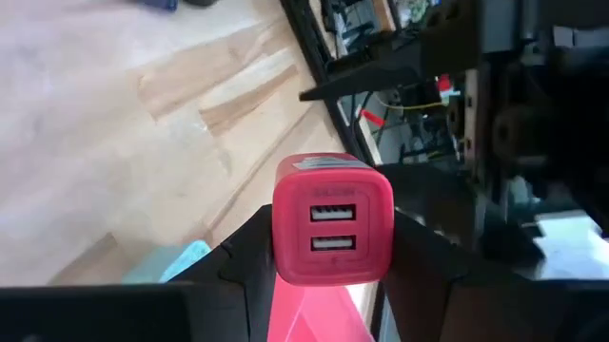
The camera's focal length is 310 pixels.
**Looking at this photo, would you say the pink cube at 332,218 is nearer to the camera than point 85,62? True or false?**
true

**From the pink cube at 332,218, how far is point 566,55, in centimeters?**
roughly 11.5 cm

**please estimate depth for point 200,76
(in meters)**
roughly 0.300 m

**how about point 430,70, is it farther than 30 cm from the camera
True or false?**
false

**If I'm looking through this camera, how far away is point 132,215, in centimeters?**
roughly 21.6 cm

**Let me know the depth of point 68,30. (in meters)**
roughly 0.204 m

